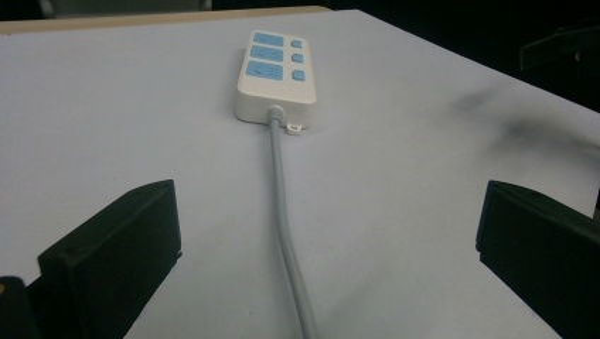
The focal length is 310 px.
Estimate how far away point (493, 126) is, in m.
0.366
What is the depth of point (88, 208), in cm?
18.4
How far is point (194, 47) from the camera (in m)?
0.371
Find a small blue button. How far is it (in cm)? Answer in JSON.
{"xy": [299, 74], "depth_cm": 30.5}
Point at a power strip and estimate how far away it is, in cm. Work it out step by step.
Location: (276, 84)
Opposite edges: (241, 74), (315, 89)
Span in pixels = sqrt((315 - 241)^2 + (89 - 74)^2) = 76 px
Physical span: about 6.9 cm
Depth = focal length * physical span / span in pixels = 310 * 6.9 / 76 = 28.1 cm
